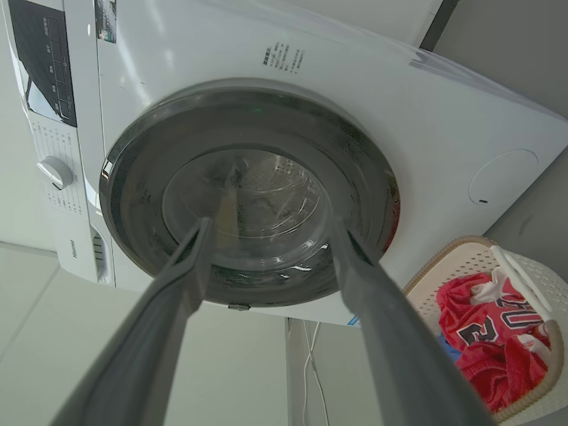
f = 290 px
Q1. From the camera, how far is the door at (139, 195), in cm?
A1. 44.7 centimeters

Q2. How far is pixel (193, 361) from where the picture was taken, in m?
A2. 1.220 meters

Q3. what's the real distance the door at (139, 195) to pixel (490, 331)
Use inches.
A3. 22.9 inches

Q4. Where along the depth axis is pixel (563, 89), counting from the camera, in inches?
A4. 20.2 inches

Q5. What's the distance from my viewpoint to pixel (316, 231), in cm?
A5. 59.2 centimeters

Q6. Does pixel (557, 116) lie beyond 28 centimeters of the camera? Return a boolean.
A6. True

